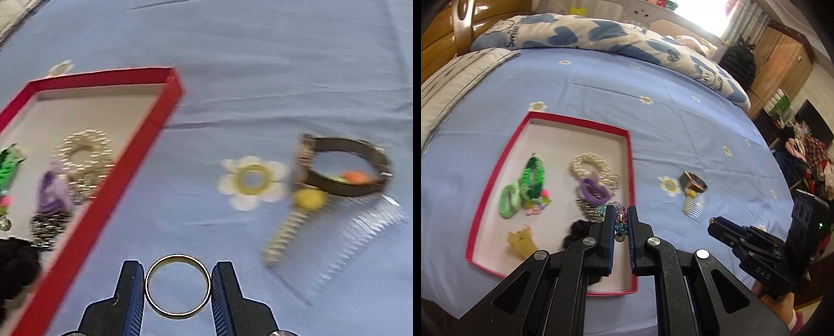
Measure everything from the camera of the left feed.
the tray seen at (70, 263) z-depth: 21.8cm
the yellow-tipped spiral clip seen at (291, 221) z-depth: 20.8cm
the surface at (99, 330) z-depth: 8.0cm
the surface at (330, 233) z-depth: 19.7cm
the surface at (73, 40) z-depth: 50.7cm
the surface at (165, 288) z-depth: 20.5cm
